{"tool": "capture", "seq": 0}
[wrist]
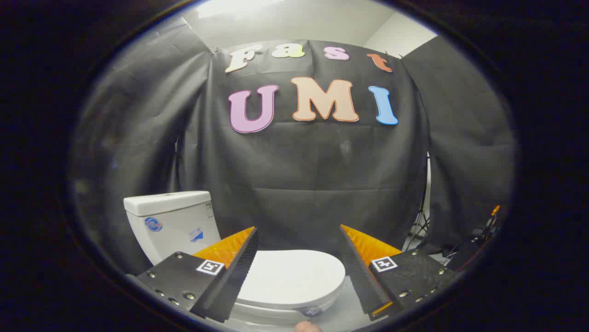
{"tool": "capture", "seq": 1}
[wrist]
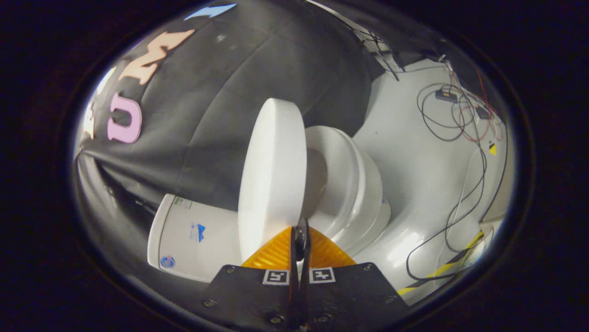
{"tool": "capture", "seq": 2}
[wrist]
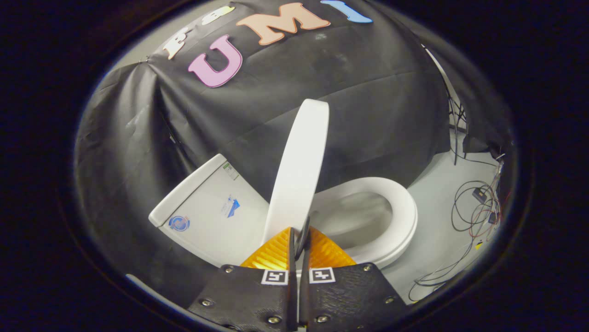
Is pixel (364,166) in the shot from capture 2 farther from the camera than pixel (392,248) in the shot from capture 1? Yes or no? yes
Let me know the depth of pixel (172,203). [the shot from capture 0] 32.6 centimeters
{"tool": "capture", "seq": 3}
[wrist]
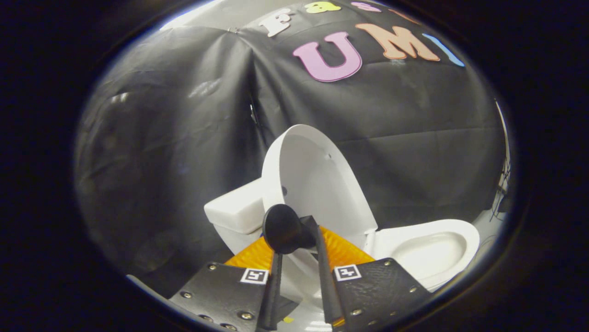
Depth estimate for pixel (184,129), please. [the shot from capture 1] 40.7 centimeters
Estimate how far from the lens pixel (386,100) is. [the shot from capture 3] 41.6 centimeters
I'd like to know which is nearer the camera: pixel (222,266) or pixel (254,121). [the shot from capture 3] pixel (222,266)
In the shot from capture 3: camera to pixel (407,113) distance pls 38.9 centimeters
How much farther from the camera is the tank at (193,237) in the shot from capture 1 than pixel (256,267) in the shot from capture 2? 27.7 centimeters
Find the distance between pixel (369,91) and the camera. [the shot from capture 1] 56.3 centimeters
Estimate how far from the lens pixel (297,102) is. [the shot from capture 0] 69.0 centimeters
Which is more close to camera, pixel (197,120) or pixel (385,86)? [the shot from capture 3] pixel (385,86)
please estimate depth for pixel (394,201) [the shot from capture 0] 67.2 centimeters
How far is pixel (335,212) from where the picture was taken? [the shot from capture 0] 67.6 centimeters
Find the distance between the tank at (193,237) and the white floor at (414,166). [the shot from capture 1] 71.5 centimeters
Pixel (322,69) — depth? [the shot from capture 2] 41.6 centimeters
